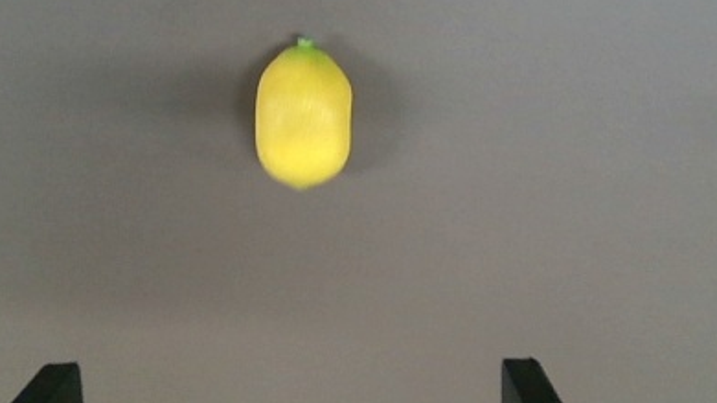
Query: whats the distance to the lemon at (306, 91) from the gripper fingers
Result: 25.8 centimeters
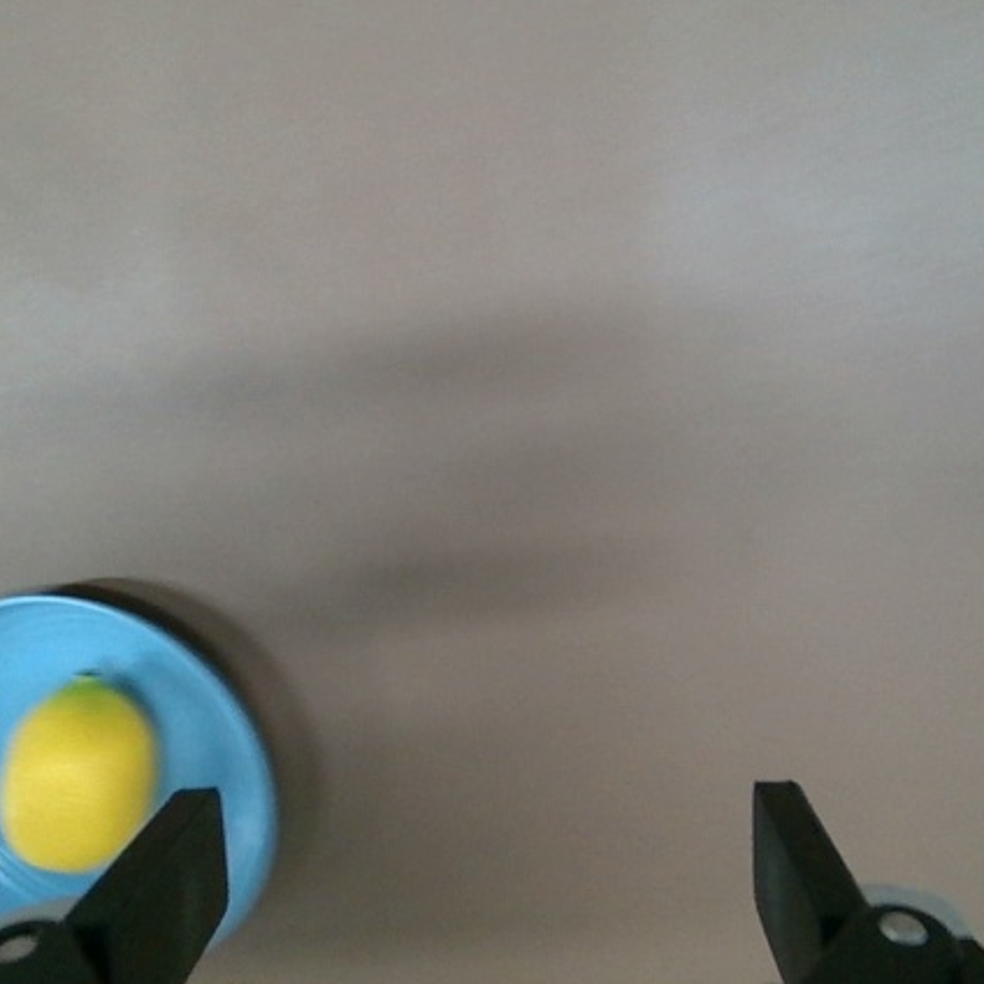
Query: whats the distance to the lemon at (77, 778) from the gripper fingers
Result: 29.8 centimeters
